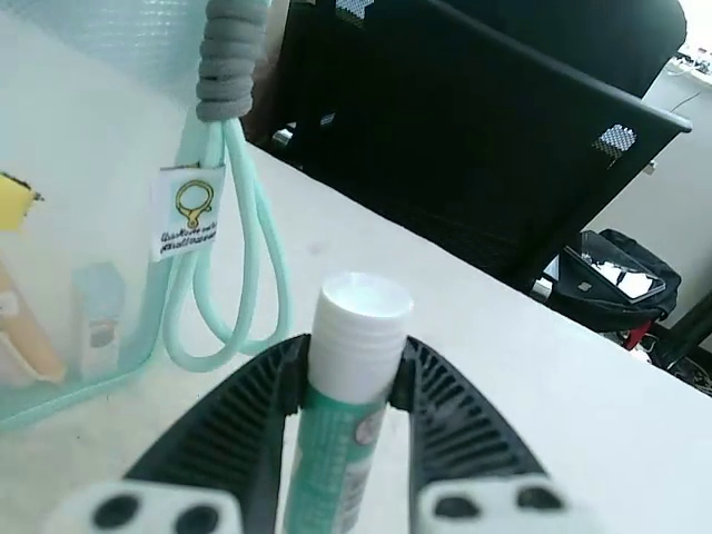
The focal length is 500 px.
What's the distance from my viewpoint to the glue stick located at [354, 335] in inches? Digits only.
4.5

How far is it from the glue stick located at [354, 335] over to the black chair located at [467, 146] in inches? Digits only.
21.3

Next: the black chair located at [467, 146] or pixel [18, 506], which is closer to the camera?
pixel [18, 506]

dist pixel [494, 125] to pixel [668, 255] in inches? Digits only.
57.7

